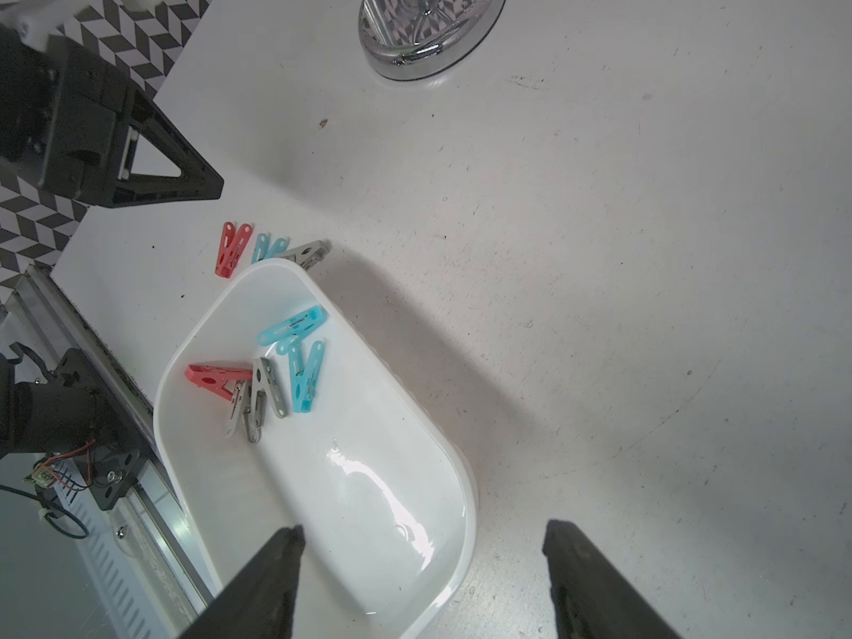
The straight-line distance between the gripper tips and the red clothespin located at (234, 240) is 34.2 centimetres.
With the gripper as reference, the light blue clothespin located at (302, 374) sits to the left.
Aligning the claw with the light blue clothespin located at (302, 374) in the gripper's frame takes 8.1 centimetres left and 7.8 centimetres down.
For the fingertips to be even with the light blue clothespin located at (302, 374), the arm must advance 19.1 centimetres.
